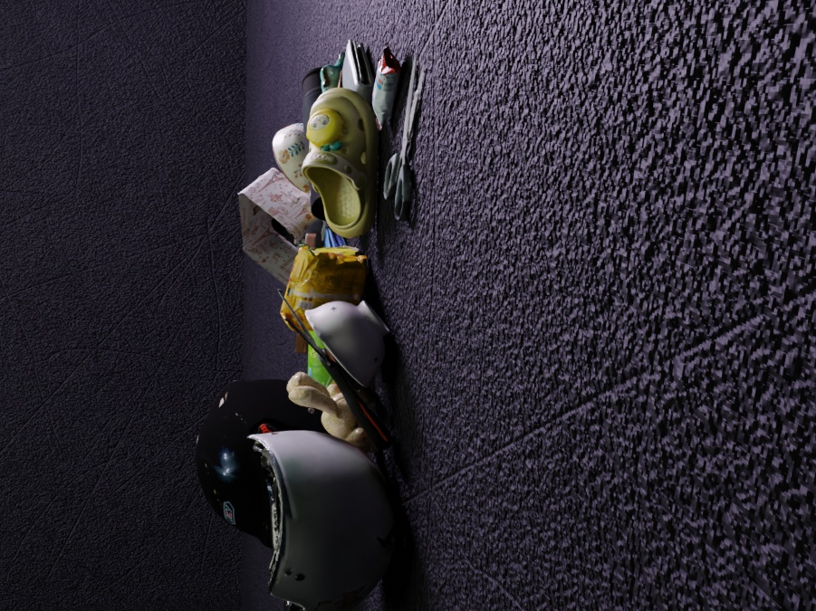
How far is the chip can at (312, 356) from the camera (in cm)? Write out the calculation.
Edge pixels: (344, 246), (317, 381)
Physical size across the view ≈ 19.5 cm
Size in the image = sqrt((344 - 317)^2 + (381 - 246)^2) = 138 px
Focal length ≈ 830 px
Distance = focal length * physical size / size in the image = 830 * 19.5 / 138 = 117.3 cm
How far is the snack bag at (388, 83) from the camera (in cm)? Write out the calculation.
Edge pixels: (391, 52), (378, 127)
Physical size across the view ≈ 8.7 cm
Size in the image = sqrt((391 - 378)^2 + (127 - 52)^2) = 76 px
Distance = focal length * physical size / size in the image = 830 * 8.7 / 76 = 95.0 cm
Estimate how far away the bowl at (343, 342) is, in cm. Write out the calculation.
Edge pixels: (305, 311), (373, 380)
Physical size across the view ≈ 11.6 cm
Size in the image = sqrt((373 - 305)^2 + (380 - 311)^2) = 97 px
Distance = focal length * physical size / size in the image = 830 * 11.6 / 97 = 99.3 cm
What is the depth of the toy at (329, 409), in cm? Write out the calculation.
Edge pixels: (293, 375), (374, 447)
Physical size across the view ≈ 13.5 cm
Size in the image = sqrt((374 - 293)^2 + (447 - 375)^2) = 108 px
Distance = focal length * physical size / size in the image = 830 * 13.5 / 108 = 103.8 cm
